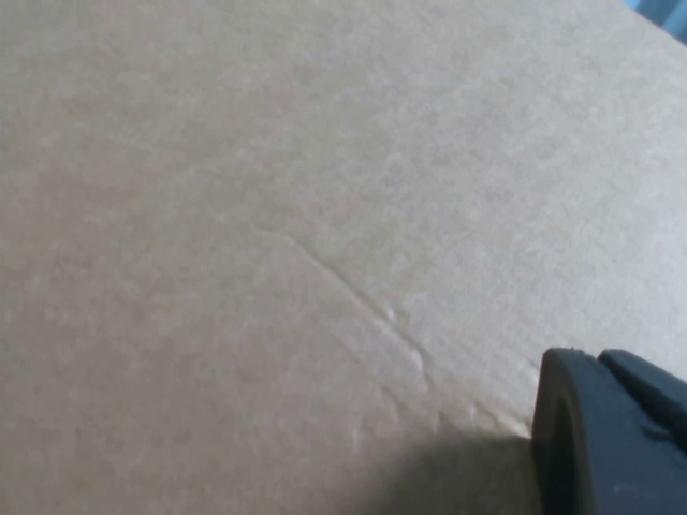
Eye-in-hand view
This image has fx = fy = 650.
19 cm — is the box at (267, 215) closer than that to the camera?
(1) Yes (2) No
1
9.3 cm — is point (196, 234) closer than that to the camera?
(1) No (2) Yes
1
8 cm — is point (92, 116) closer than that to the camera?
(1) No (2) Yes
1
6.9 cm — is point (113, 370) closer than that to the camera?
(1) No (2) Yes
1
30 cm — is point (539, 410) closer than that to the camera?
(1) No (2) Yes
2
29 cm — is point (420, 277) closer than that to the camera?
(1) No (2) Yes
2
